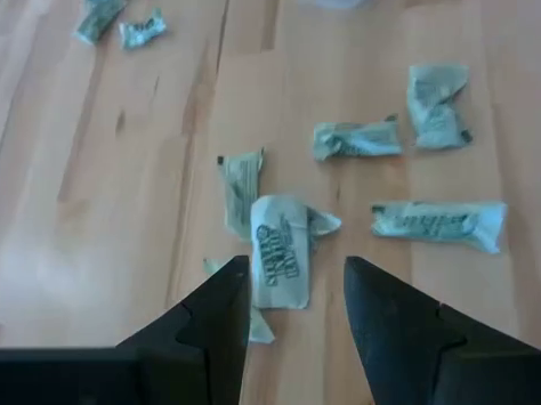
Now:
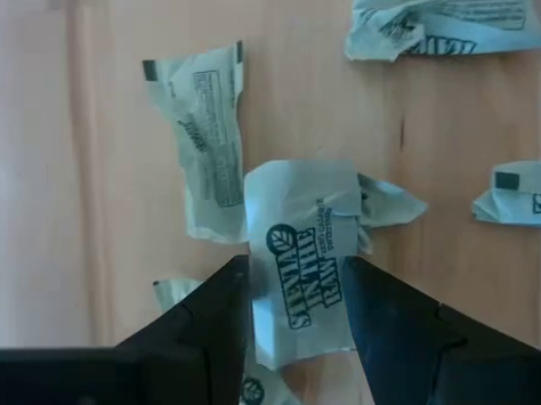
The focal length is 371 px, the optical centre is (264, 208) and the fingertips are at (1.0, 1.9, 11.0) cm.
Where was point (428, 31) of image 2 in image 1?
[344, 144]
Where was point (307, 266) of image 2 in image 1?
[275, 250]
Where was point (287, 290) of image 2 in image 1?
[264, 261]
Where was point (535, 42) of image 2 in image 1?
[397, 149]
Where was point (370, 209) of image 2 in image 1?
[316, 226]
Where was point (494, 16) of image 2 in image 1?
[375, 138]
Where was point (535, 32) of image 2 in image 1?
[396, 144]
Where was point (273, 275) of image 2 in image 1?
[258, 252]
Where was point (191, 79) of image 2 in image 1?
[238, 164]
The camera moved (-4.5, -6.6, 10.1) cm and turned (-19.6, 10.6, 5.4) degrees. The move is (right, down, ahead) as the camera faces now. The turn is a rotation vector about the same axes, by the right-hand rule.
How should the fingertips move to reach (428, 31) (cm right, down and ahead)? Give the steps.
Same point in image 1: (344, 144)
Lens distortion: small
Corrected for the turn = (344, 144) rotated by (19.6, -10.6, -5.4) degrees = (266, -3)
Parallax in x = 266 - 428 = -162 px
Pixels from centre = 266 - 264 = 2 px
Depth = (focal length * move right - pixels from centre * move ahead) / parallax = (371 * (-4.5) - 2 * 10.1) / (-162) = (-1669.5 - 20.2) / (-162) = -1689.7 / (-162) = 10.4 cm
Right of the camera = (x - centre x) * depth / focal length = (428 - 264) * 10.4 / 371 = 4.6 cm
Down from the camera = (y - centre y) * depth / focal length = (31 - 208) * 10.4 / 371 = -5.0 cm
Offset = (right, down, depth) - fingertips = (4.6, -5.0, 10.4) - (1.0, 1.9, 11.0) = (3.6, -6.9, -0.6) cm
Between the fingers? no
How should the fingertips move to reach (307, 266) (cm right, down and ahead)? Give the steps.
Same point in image 1: (275, 250)
Lens distortion: small
Corrected for the turn = (275, 250) rotated by (19.6, -10.6, -5.4) degrees = (203, 123)
Parallax in y = 123 - 266 = -143 px
Pixels from centre = 123 - 208 = -85 px
Depth = (focal length * move down - pixels from centre * move ahead) / parallax = (371 * (-6.6) - (-85) * 10.1) / (-143) = (-2448.6 - (-858.5)) / (-143) = -1590.1 / (-143) = 11.1 cm
Right of the camera = (x - centre x) * depth / focal length = (307 - 264) * 11.1 / 371 = 1.3 cm
Down from the camera = (y - centre y) * depth / focal length = (266 - 208) * 11.1 / 371 = 1.7 cm
Offset = (right, down, depth) - fingertips = (1.3, 1.7, 11.1) - (1.0, 1.9, 11.0) = (0.3, -0.2, 0.1) cm
Between the fingers? yes
